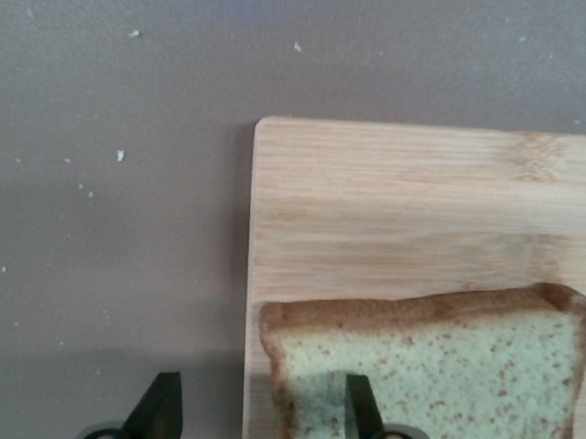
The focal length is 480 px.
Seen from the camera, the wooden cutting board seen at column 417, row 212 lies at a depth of 16.6 cm.
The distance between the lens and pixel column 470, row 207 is 16.7 cm.
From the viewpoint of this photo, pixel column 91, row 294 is 17.8 cm away.
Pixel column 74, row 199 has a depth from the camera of 17.0 cm.
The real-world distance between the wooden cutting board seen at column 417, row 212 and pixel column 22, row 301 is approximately 14.9 cm.
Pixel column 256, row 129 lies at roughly 15.8 cm from the camera.
